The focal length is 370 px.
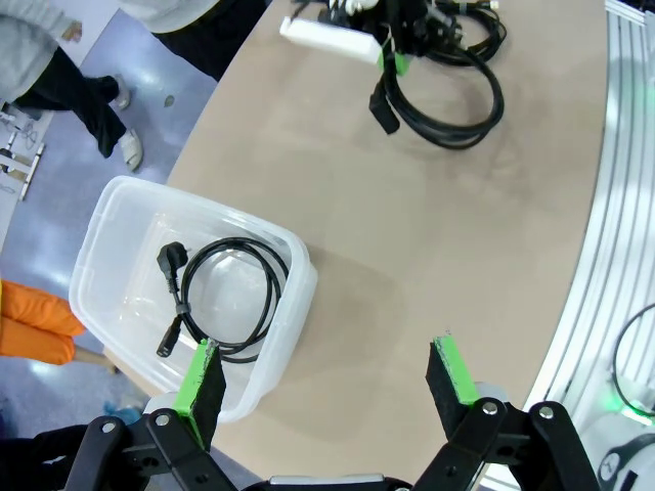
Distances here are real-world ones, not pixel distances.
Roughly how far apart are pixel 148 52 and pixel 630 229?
2731 mm

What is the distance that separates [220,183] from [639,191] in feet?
2.285

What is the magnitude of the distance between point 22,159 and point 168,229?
301.5 centimetres

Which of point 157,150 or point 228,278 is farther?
point 157,150

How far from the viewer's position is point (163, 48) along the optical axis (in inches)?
80.52

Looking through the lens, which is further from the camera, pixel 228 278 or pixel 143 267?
pixel 143 267

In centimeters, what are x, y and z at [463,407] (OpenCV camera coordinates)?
(4.0, 4.6, 9.8)

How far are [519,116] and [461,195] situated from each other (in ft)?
0.468

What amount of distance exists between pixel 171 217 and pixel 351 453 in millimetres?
420

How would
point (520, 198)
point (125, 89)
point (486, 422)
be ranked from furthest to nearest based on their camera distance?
point (125, 89), point (520, 198), point (486, 422)

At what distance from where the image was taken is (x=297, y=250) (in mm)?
349

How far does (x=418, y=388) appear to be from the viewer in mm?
395

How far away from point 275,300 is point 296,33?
301 mm

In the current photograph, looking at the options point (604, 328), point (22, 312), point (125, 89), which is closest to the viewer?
point (604, 328)

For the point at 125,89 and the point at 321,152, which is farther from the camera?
the point at 125,89

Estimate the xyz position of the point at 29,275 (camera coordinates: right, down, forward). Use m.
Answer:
(-2.182, 0.172, 2.100)

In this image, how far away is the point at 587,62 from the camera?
39.8 centimetres

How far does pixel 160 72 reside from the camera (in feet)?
6.540

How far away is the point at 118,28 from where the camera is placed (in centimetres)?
238.1

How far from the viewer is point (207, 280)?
1.627 feet

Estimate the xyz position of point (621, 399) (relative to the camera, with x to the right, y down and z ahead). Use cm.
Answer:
(44.9, 22.4, 40.4)

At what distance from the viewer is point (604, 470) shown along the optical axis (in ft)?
1.046

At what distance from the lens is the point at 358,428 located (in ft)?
1.327
